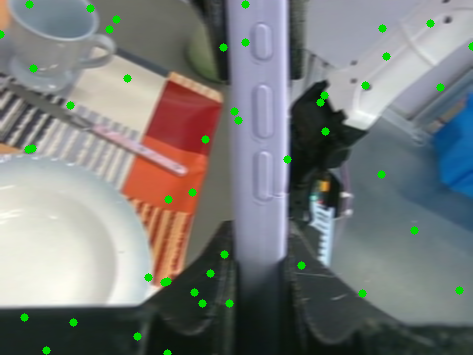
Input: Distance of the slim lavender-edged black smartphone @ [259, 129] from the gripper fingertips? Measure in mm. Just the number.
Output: 62
